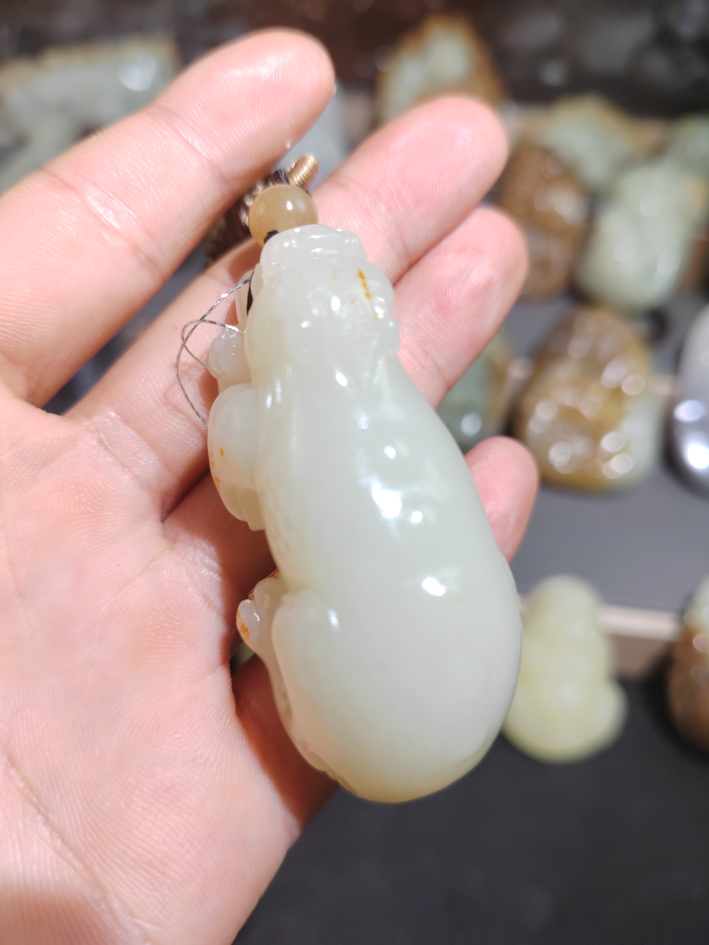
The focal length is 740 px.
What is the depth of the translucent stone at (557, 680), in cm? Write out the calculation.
Endpoints: (578, 577), (549, 761)
True size ≈ 7.5 cm
Size in the image = √((578 - 549)² + (761 - 577)²) = 186 px
Depth = focal length × true size / size in the image = 740 × 7.5 / 186 = 29.8 cm
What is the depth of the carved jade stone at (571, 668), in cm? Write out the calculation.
Endpoints: (580, 578), (549, 762)
True size ≈ 7.5 cm
Size in the image = √((580 - 549)² + (762 - 578)²) = 187 px
Depth = focal length × true size / size in the image = 740 × 7.5 / 187 = 29.7 cm
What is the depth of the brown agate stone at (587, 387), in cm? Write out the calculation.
Endpoints: (587, 307), (587, 489)
True size ≈ 8.3 cm
Size in the image = 489 - 307 = 182 px
Depth = focal length × true size / size in the image = 740 × 8.3 / 182 = 33.7 cm
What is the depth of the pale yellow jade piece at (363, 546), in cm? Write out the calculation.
Endpoints: (261, 249), (475, 764)
True size ≈ 7.6 cm
Size in the image = √((475 - 261)² + (764 - 249)²) = 558 px
Depth = focal length × true size / size in the image = 740 × 7.6 / 558 = 10.1 cm
